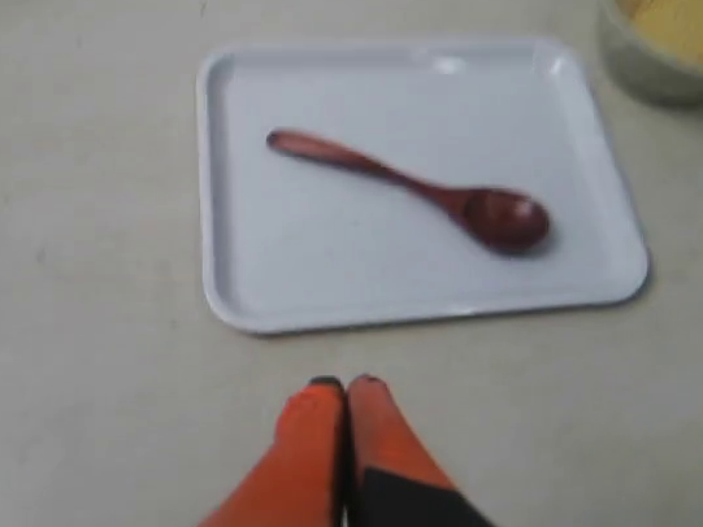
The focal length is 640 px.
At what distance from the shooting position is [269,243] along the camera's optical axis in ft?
1.224

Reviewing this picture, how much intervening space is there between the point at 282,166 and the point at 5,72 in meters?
0.185

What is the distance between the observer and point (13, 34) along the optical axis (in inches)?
16.32

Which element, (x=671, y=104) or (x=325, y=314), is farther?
(x=671, y=104)

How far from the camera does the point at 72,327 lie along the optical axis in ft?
1.108

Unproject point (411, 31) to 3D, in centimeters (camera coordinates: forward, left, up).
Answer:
(45.4, -4.2, 16.5)

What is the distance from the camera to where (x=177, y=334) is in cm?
34.3

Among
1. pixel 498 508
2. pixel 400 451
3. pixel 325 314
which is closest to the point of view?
pixel 400 451

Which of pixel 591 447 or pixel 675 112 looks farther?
pixel 675 112

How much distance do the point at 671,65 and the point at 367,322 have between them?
0.249 meters

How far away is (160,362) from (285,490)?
10.77 inches

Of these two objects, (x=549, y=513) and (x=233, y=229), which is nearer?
(x=549, y=513)

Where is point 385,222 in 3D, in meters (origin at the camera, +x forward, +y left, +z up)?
(0.388, -0.021, 0.025)

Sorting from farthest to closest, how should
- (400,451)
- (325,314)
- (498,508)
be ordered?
(325,314) > (498,508) > (400,451)

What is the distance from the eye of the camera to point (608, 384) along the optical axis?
360 mm

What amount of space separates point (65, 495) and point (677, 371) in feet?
1.078

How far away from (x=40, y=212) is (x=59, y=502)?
6.30 inches

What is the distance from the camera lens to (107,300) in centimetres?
34.6

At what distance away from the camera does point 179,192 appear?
0.380 meters

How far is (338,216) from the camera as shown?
0.386 metres

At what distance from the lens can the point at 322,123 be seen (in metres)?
0.411

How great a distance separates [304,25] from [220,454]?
29.2cm

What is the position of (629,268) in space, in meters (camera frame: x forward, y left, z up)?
(0.387, -0.166, -0.003)
